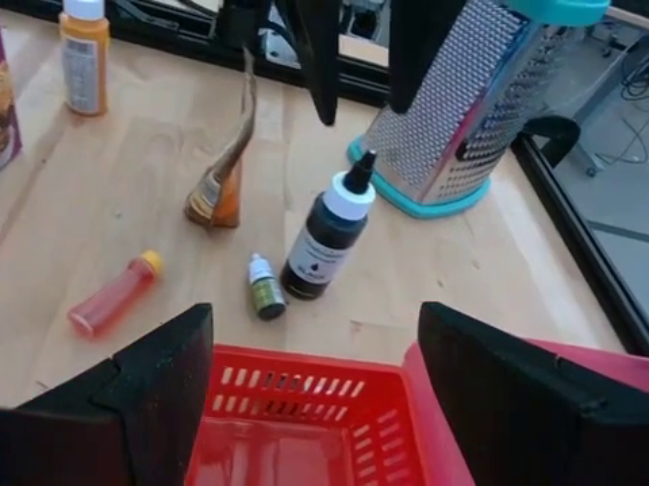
The true width of the dark dropper bottle is 32 millimeters.
Straight-line distance, the grater @ (440, 143) to the dark dropper bottle @ (334, 224): 170 millimeters.
